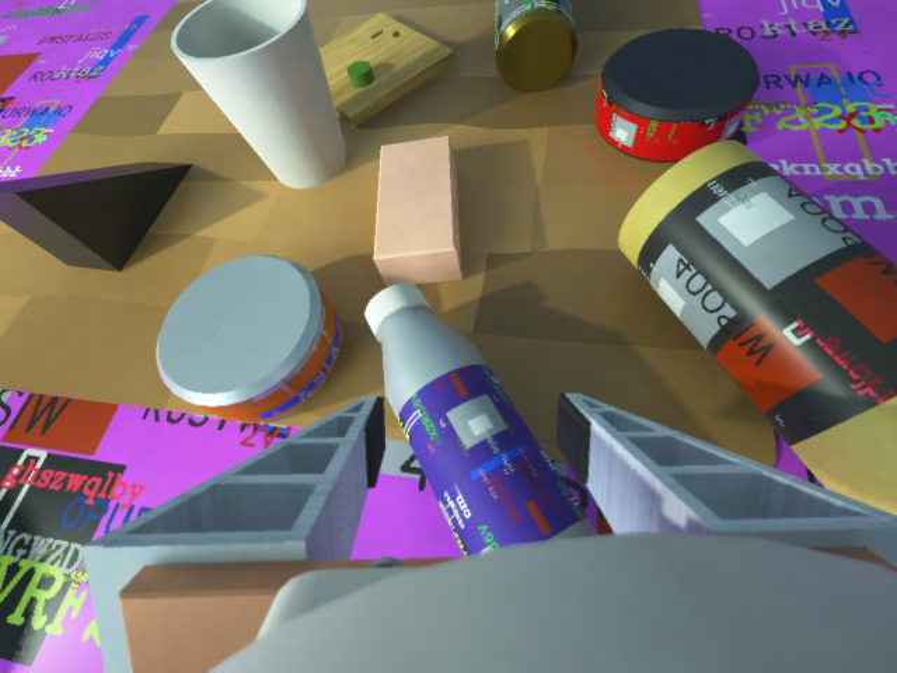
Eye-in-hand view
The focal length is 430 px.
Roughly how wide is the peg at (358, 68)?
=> Approximately 0.02 meters.
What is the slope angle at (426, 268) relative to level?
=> Approximately 90 deg.
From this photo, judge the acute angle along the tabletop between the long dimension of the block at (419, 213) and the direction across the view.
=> Approximately 88 deg.
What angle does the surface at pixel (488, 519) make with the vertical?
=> Approximately 67 deg.
